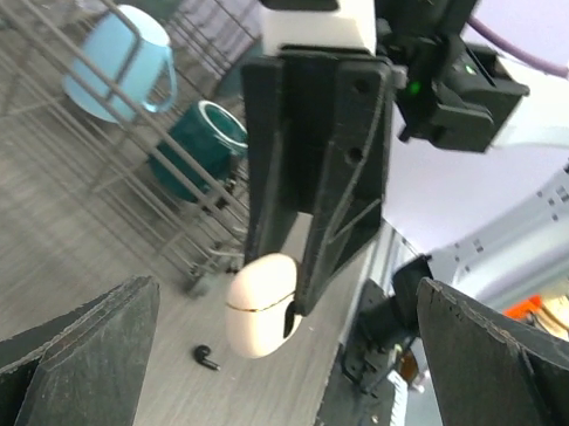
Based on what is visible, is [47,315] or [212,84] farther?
[212,84]

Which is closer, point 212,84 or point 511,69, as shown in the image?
point 511,69

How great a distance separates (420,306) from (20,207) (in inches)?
16.29

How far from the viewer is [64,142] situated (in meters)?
0.517

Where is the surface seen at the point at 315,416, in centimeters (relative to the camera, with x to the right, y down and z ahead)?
(3.5, 22.8, 50.7)

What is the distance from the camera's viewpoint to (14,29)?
21.43 inches

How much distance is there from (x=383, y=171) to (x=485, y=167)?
25.56 inches

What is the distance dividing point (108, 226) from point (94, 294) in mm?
84

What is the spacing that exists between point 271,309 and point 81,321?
10.9 cm

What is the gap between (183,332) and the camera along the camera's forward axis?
1.524 feet

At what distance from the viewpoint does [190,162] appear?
1.262 ft

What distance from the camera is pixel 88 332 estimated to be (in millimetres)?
98

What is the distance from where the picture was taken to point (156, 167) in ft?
1.638

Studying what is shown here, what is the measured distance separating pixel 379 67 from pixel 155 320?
0.489 feet

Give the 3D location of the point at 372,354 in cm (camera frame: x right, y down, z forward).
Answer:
(12.0, 19.2, 61.7)

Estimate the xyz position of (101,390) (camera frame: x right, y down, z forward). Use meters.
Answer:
(-0.042, 0.040, 0.104)

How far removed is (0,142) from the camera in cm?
46.4

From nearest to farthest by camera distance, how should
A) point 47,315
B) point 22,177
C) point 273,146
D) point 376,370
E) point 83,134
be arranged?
point 273,146
point 47,315
point 22,177
point 83,134
point 376,370

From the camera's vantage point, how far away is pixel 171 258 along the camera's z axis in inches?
20.23

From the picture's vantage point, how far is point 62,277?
1.373 feet

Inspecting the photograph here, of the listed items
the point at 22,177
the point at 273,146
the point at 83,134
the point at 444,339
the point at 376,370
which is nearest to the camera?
the point at 444,339

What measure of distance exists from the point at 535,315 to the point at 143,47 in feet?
2.913

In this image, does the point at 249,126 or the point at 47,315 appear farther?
the point at 47,315
